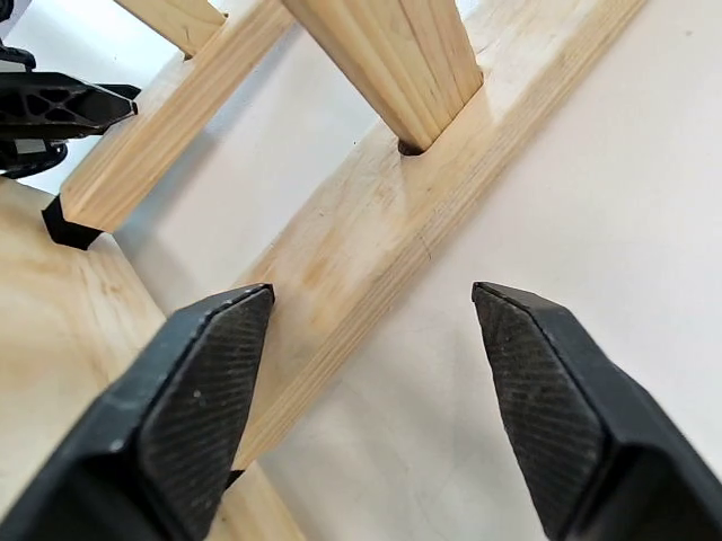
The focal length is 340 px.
Between the point at 107,330 and the point at 258,54, what's closest to the camera?
The point at 107,330 is nearer.

For this image, determine the depth of the point at 302,327. [centimeters]
I'd estimate 10.0 centimetres.

Please report the distance between the lens and the point at 231,453. [centimeters]
Depth: 7.4 centimetres.

what depth is the point at 71,296 at
[centimeters]
14.8 centimetres or so.

